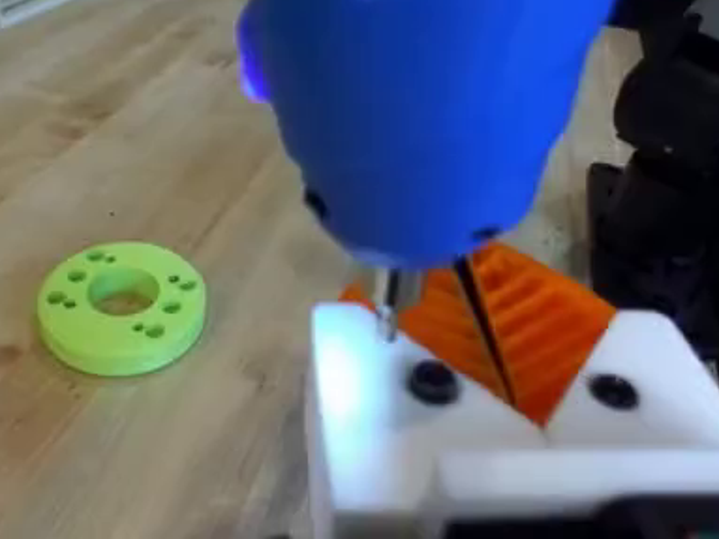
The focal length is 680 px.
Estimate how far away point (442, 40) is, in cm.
7.8
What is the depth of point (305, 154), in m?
0.096
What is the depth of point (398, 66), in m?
0.081
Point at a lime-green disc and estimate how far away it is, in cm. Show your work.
Pixel: (124, 292)
Opposite edges: (38, 308), (203, 308)
Span in the image = 203 - 38 = 165 px
Physical span: about 8.5 cm
Distance = focal length * physical span / span in the image = 680 * 8.5 / 165 = 35.0 cm
